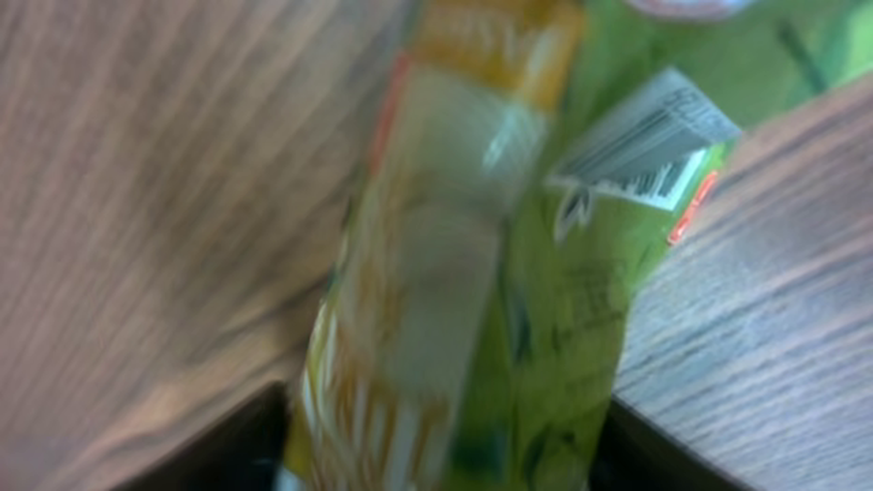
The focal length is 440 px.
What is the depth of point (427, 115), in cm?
7.2
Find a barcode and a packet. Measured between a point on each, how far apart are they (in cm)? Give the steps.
Barcode: pixel (669, 122), depth ≈ 7.6 cm
Packet: pixel (513, 232), depth ≈ 7.0 cm
Offset across the image ≈ 3.4 cm
Depth offset = 7.6 - 7.0 = 0.6 cm
Total distance = √(offset across the image² + depth offset²) = √(3.4² + 0.6²) = 3.5 cm
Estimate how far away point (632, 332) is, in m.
0.105
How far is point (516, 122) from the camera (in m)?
0.071
